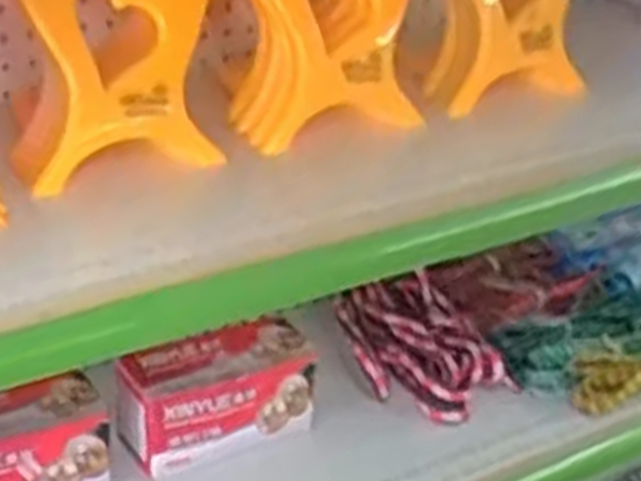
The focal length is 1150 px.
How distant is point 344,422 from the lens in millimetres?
1235

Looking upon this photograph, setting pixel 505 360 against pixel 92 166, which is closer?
pixel 92 166

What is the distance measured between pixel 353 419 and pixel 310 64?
420 millimetres

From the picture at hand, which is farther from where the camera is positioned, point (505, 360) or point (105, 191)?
point (505, 360)

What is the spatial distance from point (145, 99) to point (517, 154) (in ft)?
1.36

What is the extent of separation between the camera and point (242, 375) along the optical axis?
1.14 meters

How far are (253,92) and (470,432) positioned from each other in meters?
0.46

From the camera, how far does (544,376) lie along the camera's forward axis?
1.33 meters

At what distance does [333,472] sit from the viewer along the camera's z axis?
3.888ft

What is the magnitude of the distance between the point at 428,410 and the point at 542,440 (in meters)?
0.13

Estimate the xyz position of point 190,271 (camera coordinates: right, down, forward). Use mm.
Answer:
(-92, 22, 811)

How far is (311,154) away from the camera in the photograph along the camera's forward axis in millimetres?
962

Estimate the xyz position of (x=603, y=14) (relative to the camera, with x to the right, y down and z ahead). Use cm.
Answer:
(35.7, -28.6, 154.1)

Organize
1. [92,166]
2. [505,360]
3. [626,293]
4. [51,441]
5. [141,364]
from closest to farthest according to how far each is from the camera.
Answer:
1. [92,166]
2. [51,441]
3. [141,364]
4. [505,360]
5. [626,293]

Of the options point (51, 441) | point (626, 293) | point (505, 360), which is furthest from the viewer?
point (626, 293)

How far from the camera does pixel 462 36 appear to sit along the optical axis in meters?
1.13

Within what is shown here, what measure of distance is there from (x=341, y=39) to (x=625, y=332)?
63.0 centimetres

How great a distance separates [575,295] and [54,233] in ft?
2.74

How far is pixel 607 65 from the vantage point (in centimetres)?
154.8

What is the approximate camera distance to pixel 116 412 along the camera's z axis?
1.16 metres

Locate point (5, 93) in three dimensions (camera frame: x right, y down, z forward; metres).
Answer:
(-0.285, -0.133, 1.030)

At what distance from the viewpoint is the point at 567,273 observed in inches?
62.44

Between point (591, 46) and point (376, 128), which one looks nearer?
point (376, 128)
